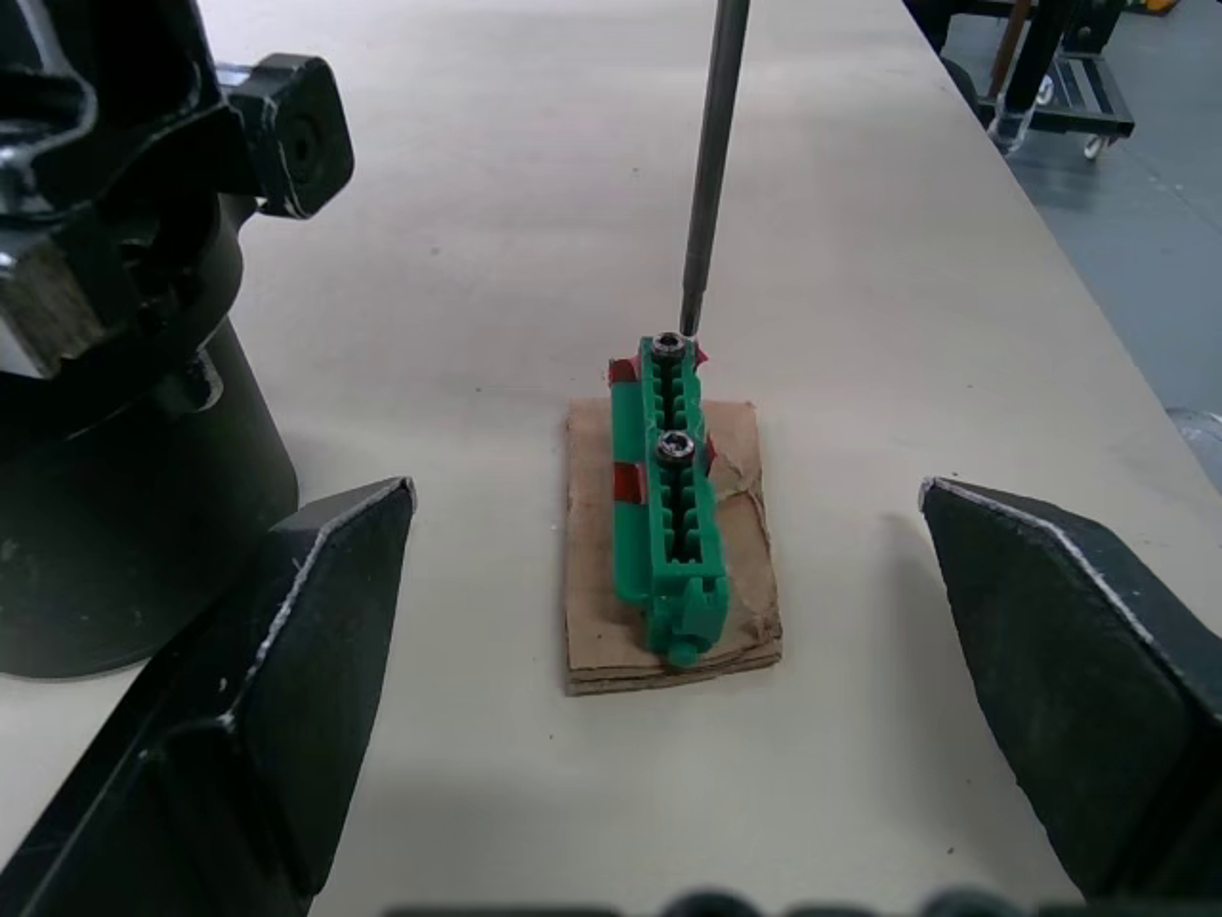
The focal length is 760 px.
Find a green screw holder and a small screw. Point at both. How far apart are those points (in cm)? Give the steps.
Green screw holder: at (669, 539), depth ≈ 9.0 cm
Small screw: at (676, 447), depth ≈ 9.0 cm
Offset across the image ≈ 1.1 cm
Depth offset = 9.0 - 9.0 = 0.0 cm
Total distance = sqrt(offset across the image^2 + depth offset^2) = sqrt(1.1^2 + 0.0^2) = 1.1 cm
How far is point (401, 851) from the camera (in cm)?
7.5
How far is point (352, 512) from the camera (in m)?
0.084
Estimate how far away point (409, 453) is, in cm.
11.5
